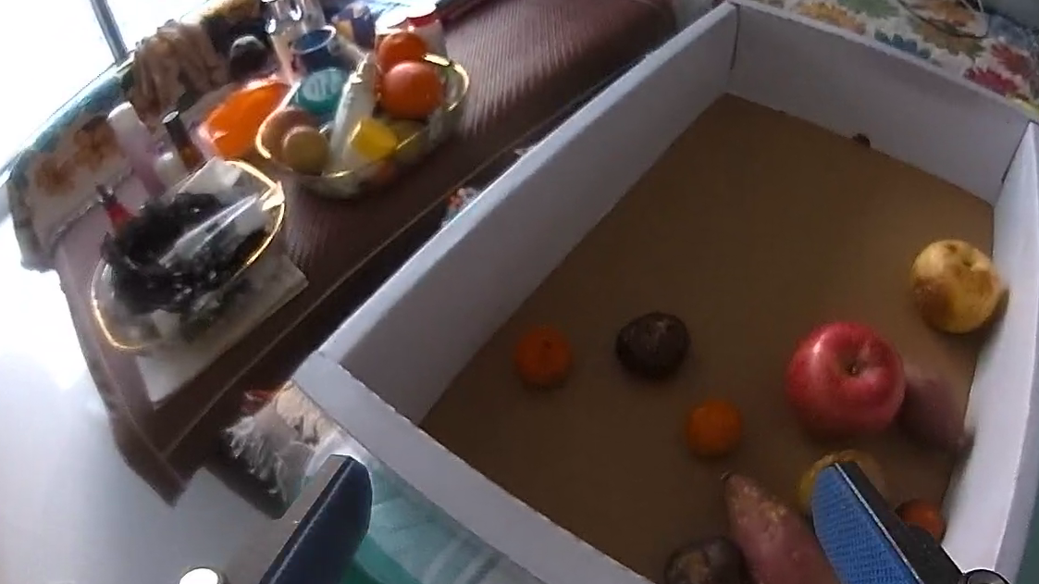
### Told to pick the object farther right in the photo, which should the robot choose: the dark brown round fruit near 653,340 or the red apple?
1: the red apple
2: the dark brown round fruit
1

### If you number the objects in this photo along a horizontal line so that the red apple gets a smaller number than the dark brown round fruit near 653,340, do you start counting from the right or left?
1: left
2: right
2

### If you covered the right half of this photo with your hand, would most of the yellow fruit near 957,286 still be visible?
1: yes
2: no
2

